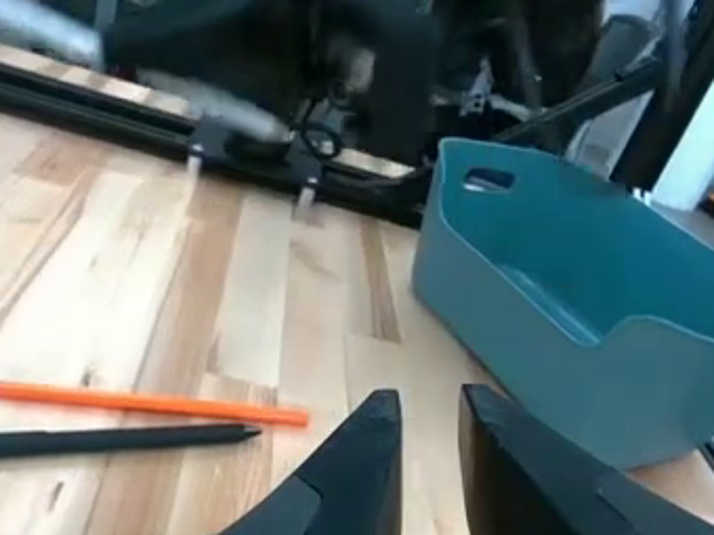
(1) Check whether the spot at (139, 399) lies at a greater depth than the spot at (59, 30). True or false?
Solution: True
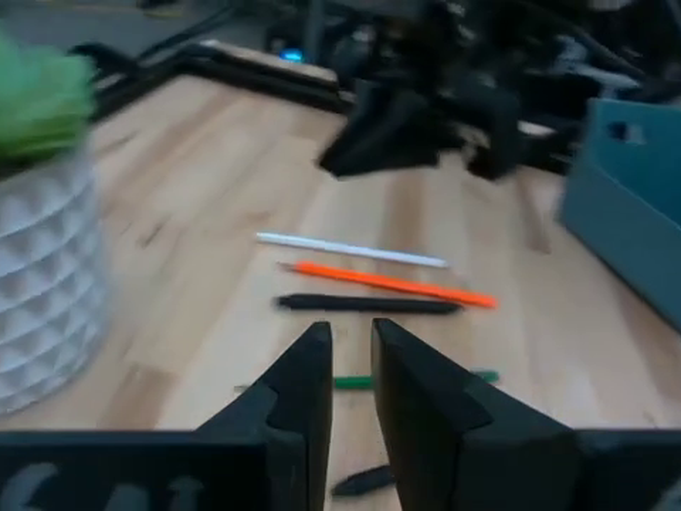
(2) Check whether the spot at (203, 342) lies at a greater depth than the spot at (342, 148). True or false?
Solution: False
